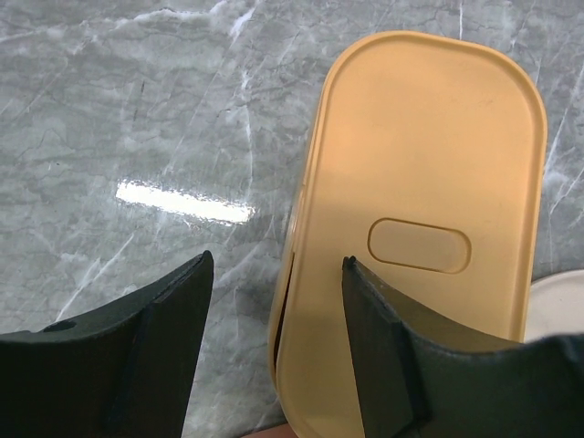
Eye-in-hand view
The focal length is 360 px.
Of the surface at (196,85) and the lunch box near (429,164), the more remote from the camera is the surface at (196,85).
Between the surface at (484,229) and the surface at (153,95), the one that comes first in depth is the surface at (484,229).
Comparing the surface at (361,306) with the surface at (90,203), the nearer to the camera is the surface at (361,306).
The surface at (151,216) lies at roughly 0.195 meters from the camera.
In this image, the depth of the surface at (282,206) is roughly 0.202 meters.
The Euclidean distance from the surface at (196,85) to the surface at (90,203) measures 0.087 meters.
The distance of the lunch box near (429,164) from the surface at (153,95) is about 0.150 meters.
